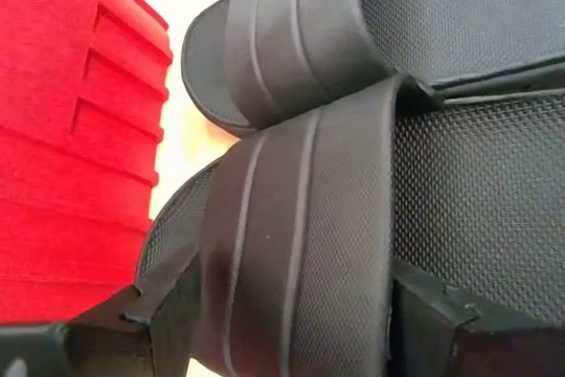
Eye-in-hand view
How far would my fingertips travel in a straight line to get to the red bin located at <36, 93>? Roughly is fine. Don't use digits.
one hundred forty-two millimetres

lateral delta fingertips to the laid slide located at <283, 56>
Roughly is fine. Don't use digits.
right: five millimetres

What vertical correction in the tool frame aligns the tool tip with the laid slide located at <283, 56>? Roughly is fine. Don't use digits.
up: sixty millimetres

